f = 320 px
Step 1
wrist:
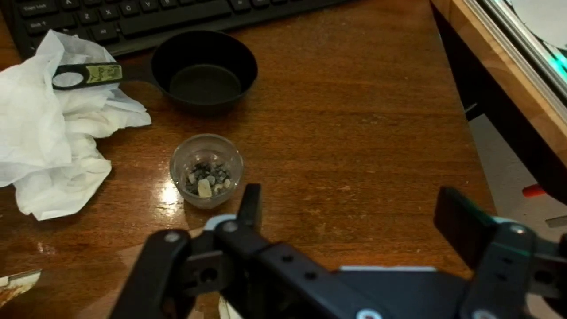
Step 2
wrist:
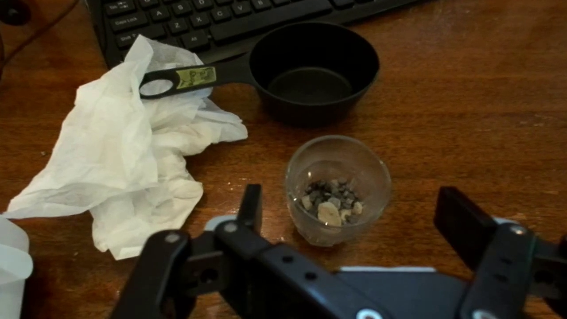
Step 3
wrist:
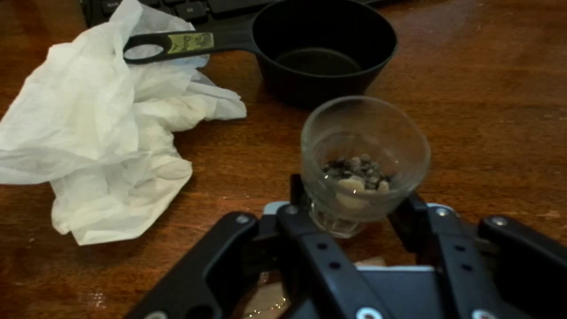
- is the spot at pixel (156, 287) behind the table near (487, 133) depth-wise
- nope
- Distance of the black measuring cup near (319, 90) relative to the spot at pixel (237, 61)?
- Somewhere around 7.8 centimeters.
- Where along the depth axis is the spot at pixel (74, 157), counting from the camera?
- Roughly 14.1 centimeters.
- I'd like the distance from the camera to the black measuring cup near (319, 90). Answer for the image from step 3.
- Around 19.2 centimeters.
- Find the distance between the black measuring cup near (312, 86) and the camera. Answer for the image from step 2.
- I'd say 26.3 centimeters.
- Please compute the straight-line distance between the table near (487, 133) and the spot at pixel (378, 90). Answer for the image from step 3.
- approx 7.8 centimeters
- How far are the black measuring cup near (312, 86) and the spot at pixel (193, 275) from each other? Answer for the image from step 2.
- Just about 18.9 centimeters.
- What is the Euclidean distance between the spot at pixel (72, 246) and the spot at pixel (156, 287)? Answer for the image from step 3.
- 10.4 centimeters
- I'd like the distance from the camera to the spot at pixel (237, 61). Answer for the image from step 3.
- The spot at pixel (237, 61) sits about 23.9 centimeters away.
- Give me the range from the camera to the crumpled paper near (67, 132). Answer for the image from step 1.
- Close to 24.3 centimeters.
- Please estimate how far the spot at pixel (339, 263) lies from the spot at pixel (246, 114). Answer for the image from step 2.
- Best guess: 12.8 centimeters.
